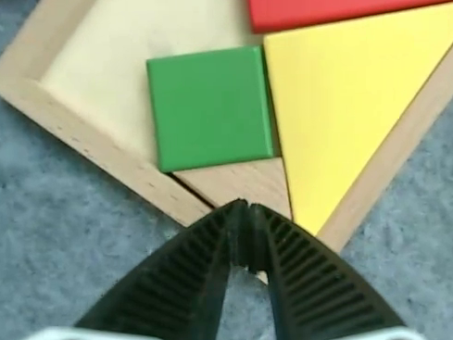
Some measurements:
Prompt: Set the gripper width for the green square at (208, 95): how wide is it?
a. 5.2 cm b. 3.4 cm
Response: b.

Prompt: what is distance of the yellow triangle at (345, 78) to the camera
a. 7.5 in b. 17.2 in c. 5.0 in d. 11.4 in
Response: c.

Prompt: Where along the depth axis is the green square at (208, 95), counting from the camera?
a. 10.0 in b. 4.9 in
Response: b.

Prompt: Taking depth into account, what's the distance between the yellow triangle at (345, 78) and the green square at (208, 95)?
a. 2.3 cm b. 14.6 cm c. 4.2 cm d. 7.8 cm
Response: c.

